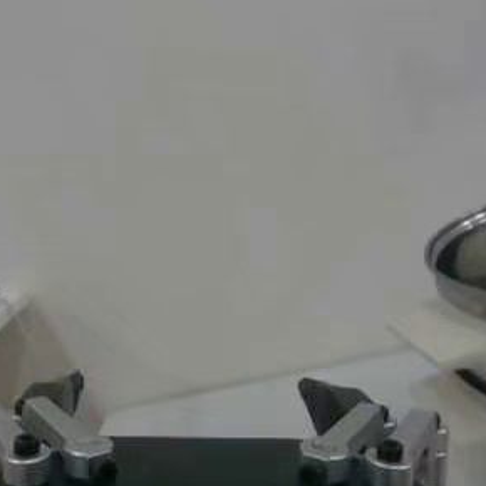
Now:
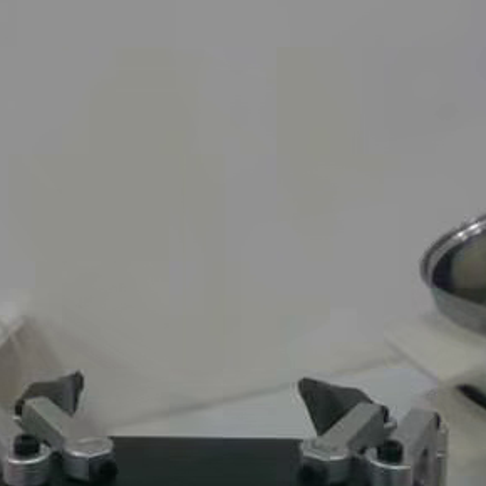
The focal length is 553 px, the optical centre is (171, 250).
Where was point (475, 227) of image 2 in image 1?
[481, 216]
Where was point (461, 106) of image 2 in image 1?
[472, 96]
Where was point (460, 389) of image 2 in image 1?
[457, 373]
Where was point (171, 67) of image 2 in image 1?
[182, 50]
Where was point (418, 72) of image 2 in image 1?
[429, 61]
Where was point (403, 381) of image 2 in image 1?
[401, 365]
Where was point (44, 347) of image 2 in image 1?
[47, 328]
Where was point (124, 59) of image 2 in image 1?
[135, 41]
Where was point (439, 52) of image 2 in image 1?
[452, 41]
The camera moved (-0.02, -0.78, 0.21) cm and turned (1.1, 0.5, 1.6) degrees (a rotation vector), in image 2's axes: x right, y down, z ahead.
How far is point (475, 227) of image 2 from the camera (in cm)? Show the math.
In image 1: (481, 216)
Lens distortion: small
Corrected for the turn = (481, 216) rotated by (-1.1, -0.5, -1.6) degrees = (473, 218)
Shift in y = 218 − 227 = -9 px, too small to triangulate
Estimated depth ≈ 46.9 cm
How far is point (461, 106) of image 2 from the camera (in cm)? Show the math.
In image 1: (472, 96)
Lens distortion: small
Corrected for the turn = (472, 96) rotated by (-1.1, -0.5, -1.6) degrees = (460, 100)
Shift in y = 100 − 106 = -6 px, too small to triangulate
Estimated depth ≈ 65.6 cm
